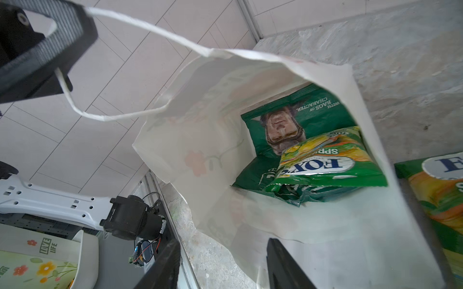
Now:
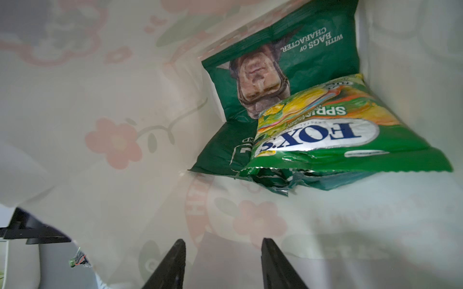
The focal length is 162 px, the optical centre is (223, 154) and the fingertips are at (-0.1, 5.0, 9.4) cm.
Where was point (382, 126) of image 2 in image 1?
[357, 161]
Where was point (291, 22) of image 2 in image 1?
[303, 93]
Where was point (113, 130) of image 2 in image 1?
[193, 155]
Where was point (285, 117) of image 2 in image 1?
[299, 154]
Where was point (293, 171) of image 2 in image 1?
[301, 188]
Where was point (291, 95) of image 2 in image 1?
[306, 139]
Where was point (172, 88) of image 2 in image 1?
[222, 132]
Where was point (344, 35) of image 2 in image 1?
[340, 102]
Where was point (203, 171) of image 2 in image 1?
[240, 187]
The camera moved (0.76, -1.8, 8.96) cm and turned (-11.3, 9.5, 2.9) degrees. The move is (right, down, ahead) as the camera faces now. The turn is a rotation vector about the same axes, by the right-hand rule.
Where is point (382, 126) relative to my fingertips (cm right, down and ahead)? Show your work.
In image 1: (357, 161)
Lens distortion: small
Without the rotation = (357, 161) rotated by (11.3, -9.5, -2.9) degrees = (318, 124)
Parallax in x = 318 - 382 = -64 px
Pixels from centre = 318 - 223 = 95 px
Depth = (focal length * move right - pixels from centre * move ahead) / parallax = (162 * 0.76 - 95 * 8.96) / (-64) = (123.12 - 851.2) / (-64) = -728.08 / (-64) = 11.4 cm
Right of the camera = (x - centre x) * depth / focal length = (382 - 223) * 11.4 / 162 = 11.2 cm
Down from the camera = (y - centre y) * depth / focal length = (126 - 154) * 11.4 / 162 = -2.0 cm
From the fingertips = (right, down, depth) - fingertips = (11.2, -2.0, 11.4) - (-0.1, 5.0, 9.4) = (11.3, -7.0, 2.0) cm
Is that point where the fingertips would close? no
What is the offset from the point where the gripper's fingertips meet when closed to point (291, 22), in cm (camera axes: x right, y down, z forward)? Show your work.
In image 1: (303, 93)
Lens distortion: small
Without the rotation = (303, 93) rotated by (11.3, -9.5, -2.9) degrees = (274, 55)
Parallax in y = 55 - 22 = 33 px
Pixels from centre = 55 - 154 = -99 px
Depth = (focal length * move down - pixels from centre * move ahead) / parallax = (162 * (-1.8) - (-99) * 8.96) / 33 = (-291.6 - (-887.04)) / 33 = 595.44 / 33 = 18.0 cm
Right of the camera ~ 7.6 cm
Down from the camera ~ -13.8 cm
From the fingertips = (right, down, depth) - fingertips = (7.6, -13.8, 18.0) - (-0.1, 5.0, 9.4) = (7.7, -18.8, 8.6) cm
Is that point where the fingertips would close? no
